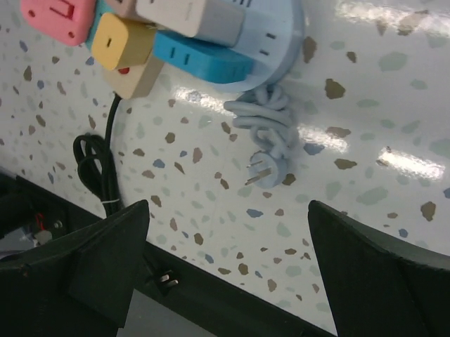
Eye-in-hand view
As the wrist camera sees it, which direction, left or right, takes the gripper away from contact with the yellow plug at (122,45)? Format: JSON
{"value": "right"}
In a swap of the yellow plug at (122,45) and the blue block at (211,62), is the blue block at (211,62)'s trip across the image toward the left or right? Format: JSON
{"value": "left"}
